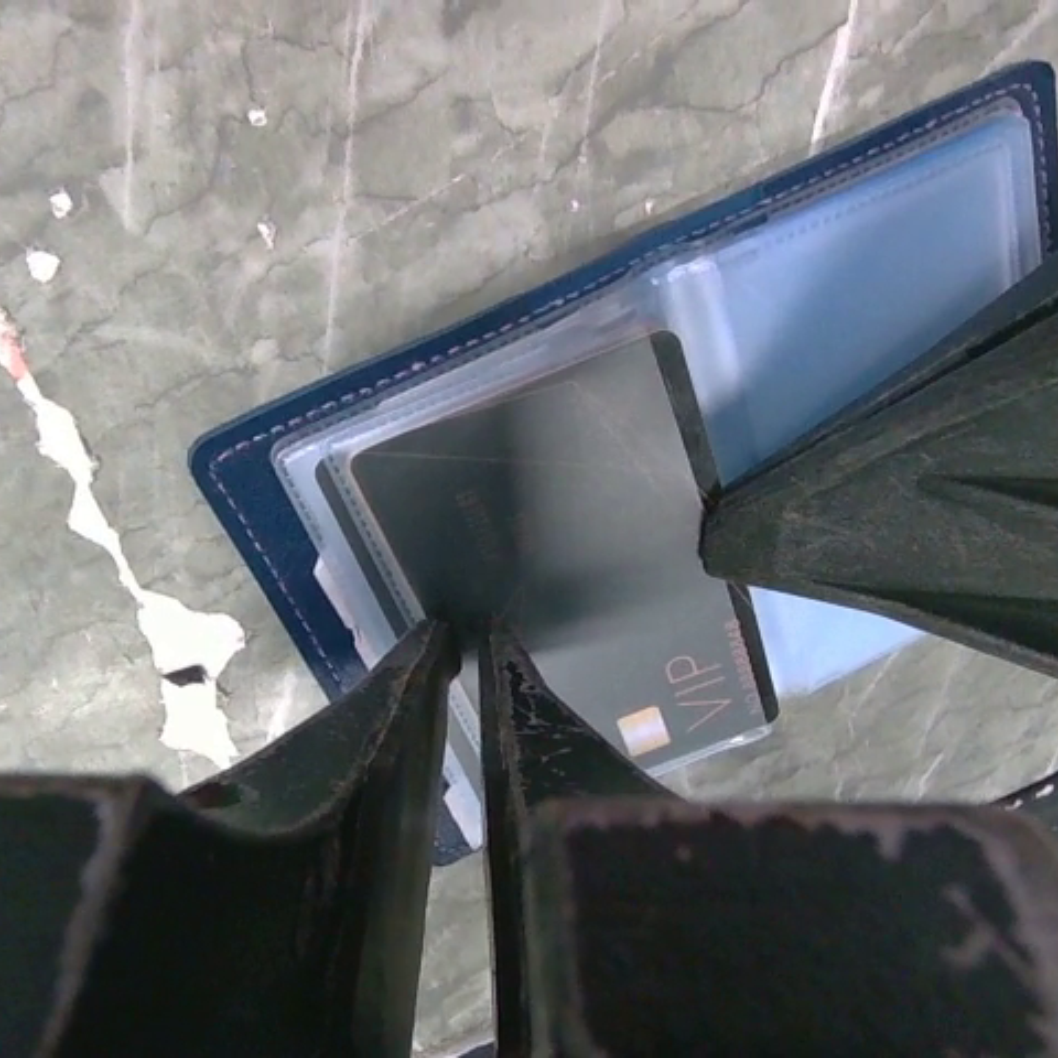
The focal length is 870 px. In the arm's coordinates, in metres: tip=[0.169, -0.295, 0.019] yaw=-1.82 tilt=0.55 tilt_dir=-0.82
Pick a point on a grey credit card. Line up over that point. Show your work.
Grey credit card: at (536, 508)
Where the gripper would land: (479, 608)
Gap right in the picture: about 0.006 m
Gap up in the picture: about 0.024 m
Picture right, in the arm's axes = (cos(yaw), sin(yaw)) = (cos(-1.82), sin(-1.82)) = (-0.247, -0.969)
Picture up, in the arm's axes = (-sin(yaw), cos(yaw)) = (0.969, -0.247)
Move = gap right * picture right + gap up * picture up = 0.006 * (-0.247, -0.969) + 0.024 * (0.969, -0.247) = (0.022, -0.012) m
Goal = tip + move = (0.169, -0.295) + (0.022, -0.012) = (0.191, -0.307) m
Length of the move = sqrt(0.022^2 + (-0.012)^2) = 0.025 m
Lined up before the move (within 0.02 m)? 0.025 >= 0.02, so no
